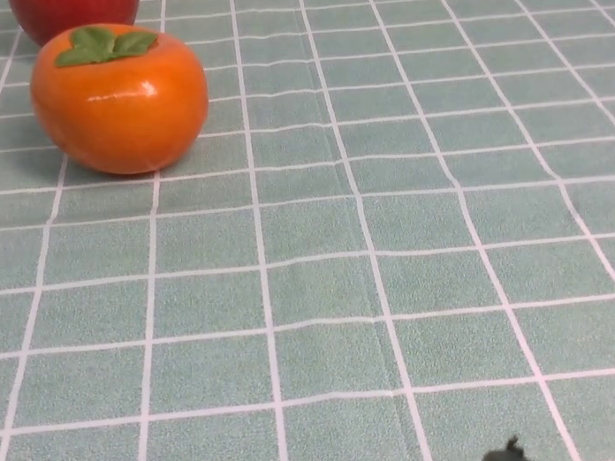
the persimmon at x=117, y=80_width (cm) = 8.3
the persimmon at x=117, y=80 camera distance (cm) = 36.5
